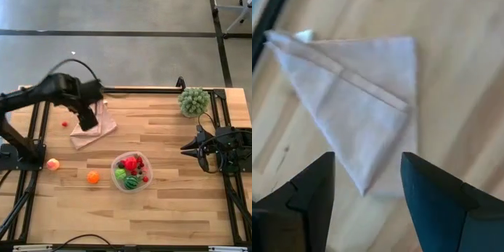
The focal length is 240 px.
L/R offset from the fingertips to the folded pink cloth at (356, 92) (cm; use signs: + is right)	-0.4
the folded pink cloth at (356, 92) approach depth from the gripper tips (cm)	24.5
